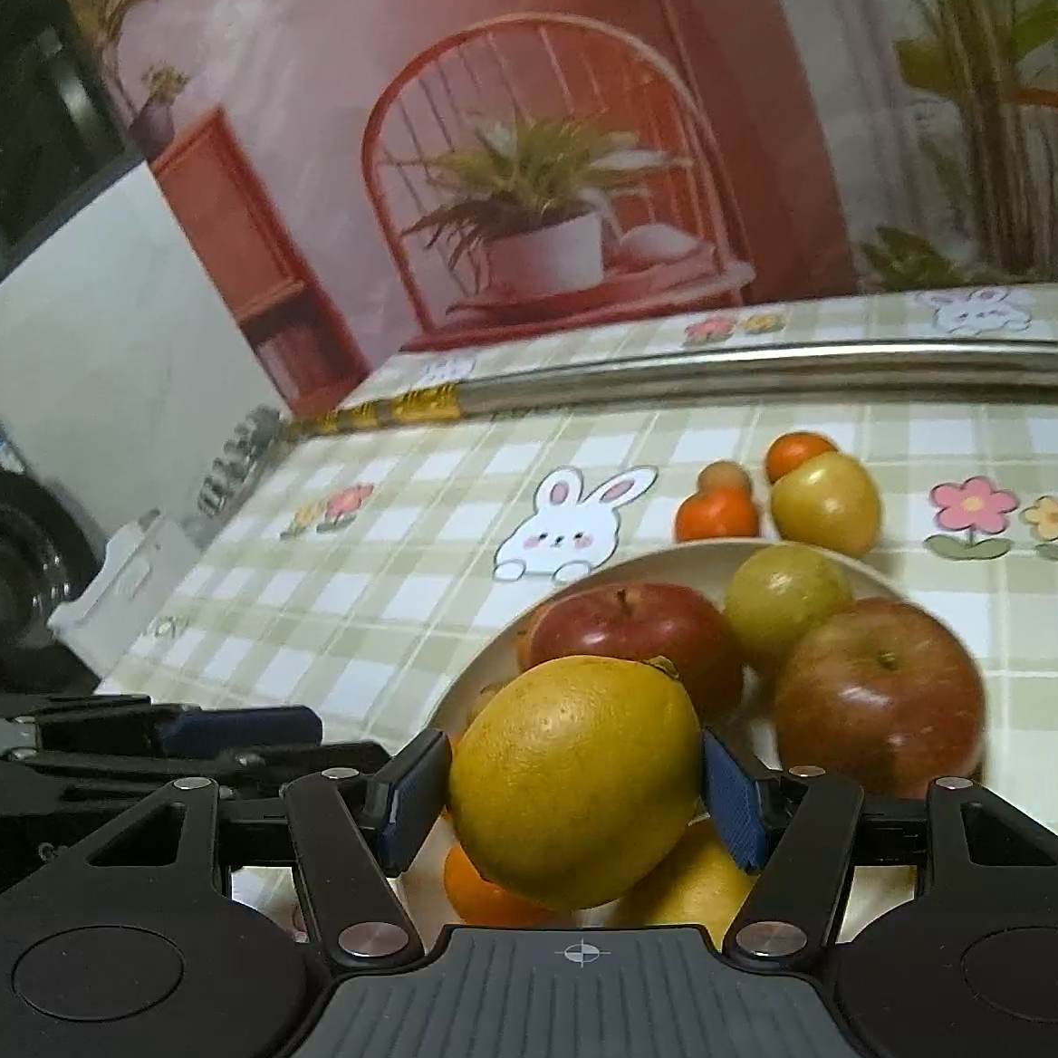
Which side of the green-yellow fruit at (x=783, y=589) is the inner side, facing the yellow-green fruit at (x=577, y=773), in the image, right or left?
Answer: left
To fix the centring error on the dark red apple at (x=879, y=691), should the camera be rotated right or left?
Answer: right
If the photo were cut along a vertical line running between the yellow-green fruit at (x=577, y=773) and the dark red apple, which piece would hold the yellow-green fruit at (x=577, y=773), the right or left one?
Answer: left
Suppose the photo fades out column by column, beginning on the right. Is the green-yellow fruit at (x=783, y=589) gone before the middle of the picture?
Answer: yes
